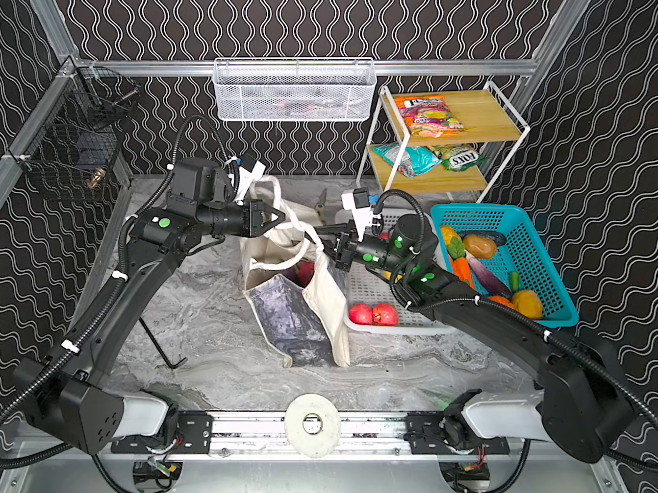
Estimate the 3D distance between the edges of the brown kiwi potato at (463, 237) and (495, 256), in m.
0.094
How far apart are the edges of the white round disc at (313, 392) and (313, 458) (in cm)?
12.1
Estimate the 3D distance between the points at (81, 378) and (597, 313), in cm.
95.0
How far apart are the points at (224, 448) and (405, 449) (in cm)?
37.0
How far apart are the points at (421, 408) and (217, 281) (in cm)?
56.7
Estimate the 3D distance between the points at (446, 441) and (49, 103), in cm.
112.3
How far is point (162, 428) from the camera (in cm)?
65.1
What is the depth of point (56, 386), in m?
0.388
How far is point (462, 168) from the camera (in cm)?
101.0
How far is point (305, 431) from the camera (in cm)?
76.5
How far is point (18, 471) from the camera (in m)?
0.721
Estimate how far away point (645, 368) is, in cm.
65.7
